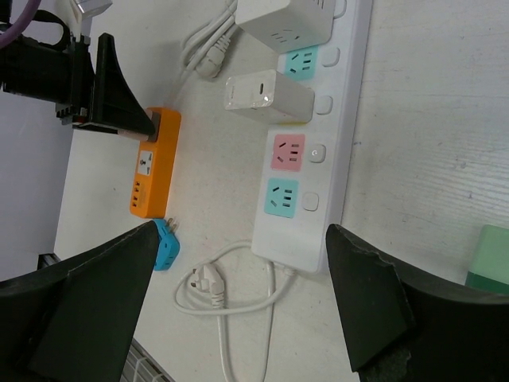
From the camera's view, relative to the plug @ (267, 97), the orange power strip @ (156, 155) is on the left.
Compared with the white power strip @ (305, 177), the orange power strip @ (156, 155) sits to the left in the photo.
toward the orange power strip @ (156, 155), the camera-relative depth direction for the white power strip @ (305, 177): farther
Compared with the plug, the orange power strip @ (156, 155) is, in distance from the camera, farther.
The orange power strip @ (156, 155) is the target; the vertical direction the plug needs to travel in the image is down.
In this shot, the vertical image direction of the white power strip @ (305, 177) with respect to the plug is down.
